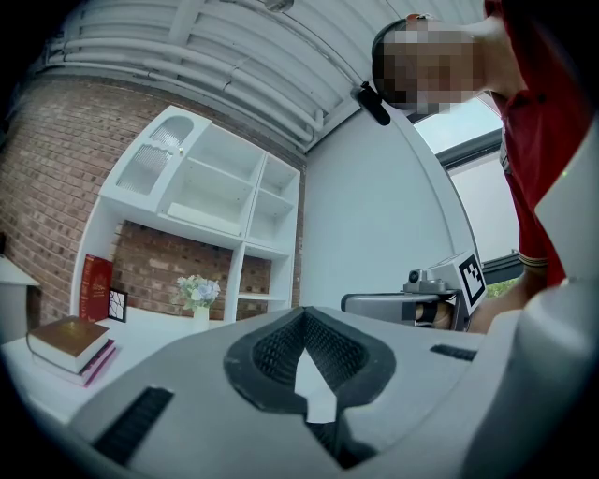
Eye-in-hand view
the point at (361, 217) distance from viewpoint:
95.8 cm
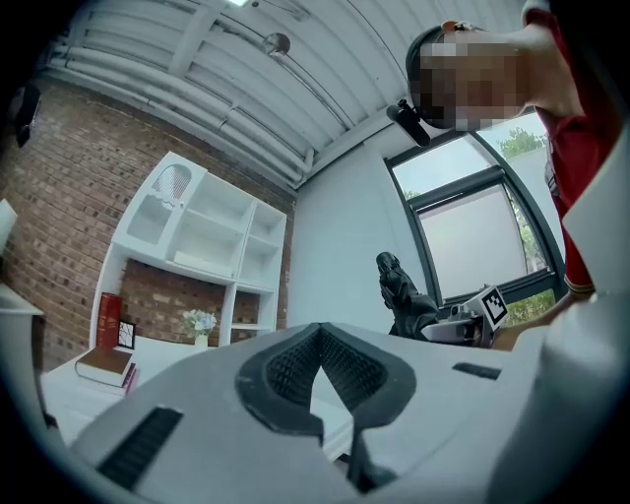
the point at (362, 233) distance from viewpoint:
113.0 cm
